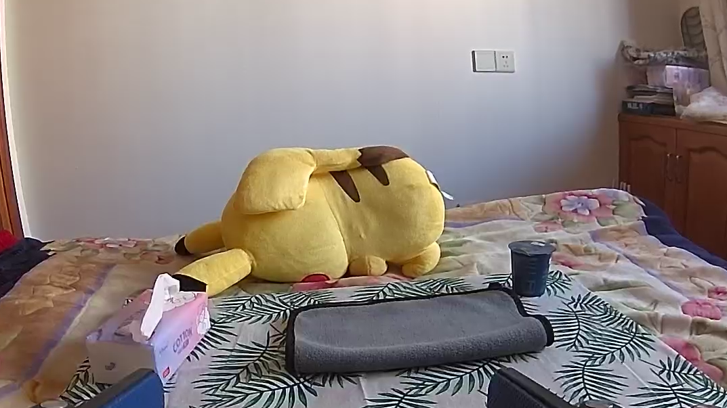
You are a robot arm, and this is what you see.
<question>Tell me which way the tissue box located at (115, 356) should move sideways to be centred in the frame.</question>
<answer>right</answer>
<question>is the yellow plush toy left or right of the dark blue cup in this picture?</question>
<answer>left</answer>
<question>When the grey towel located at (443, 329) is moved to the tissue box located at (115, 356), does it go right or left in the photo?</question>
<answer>left</answer>
